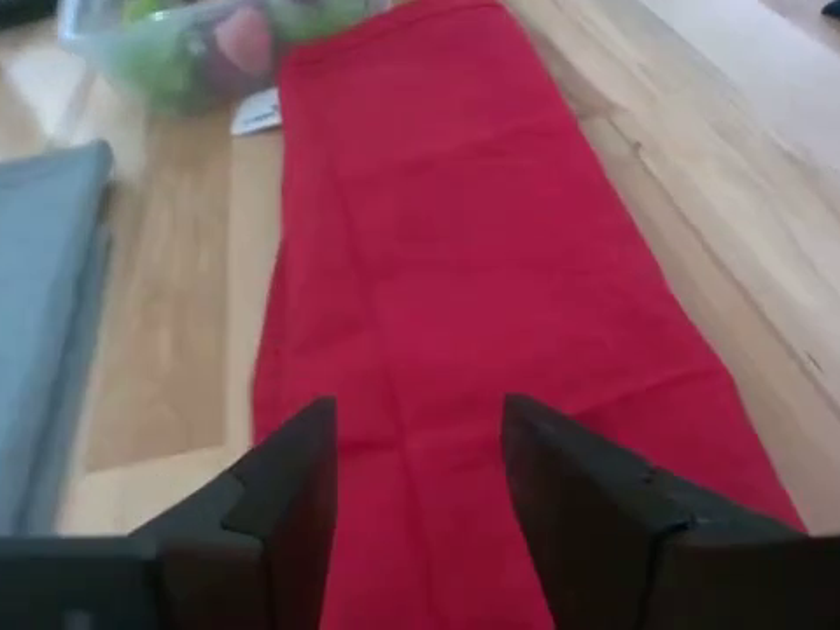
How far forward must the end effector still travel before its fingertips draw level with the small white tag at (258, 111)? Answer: Roughly 20.8 centimetres.
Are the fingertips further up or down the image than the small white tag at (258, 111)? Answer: Down.
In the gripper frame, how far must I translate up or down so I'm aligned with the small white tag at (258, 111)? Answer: Up: 5.3 centimetres.
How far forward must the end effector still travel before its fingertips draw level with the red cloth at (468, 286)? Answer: Roughly 7.7 centimetres.
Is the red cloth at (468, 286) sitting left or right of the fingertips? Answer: Right.
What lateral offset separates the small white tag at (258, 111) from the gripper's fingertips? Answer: Left: 6.6 centimetres.
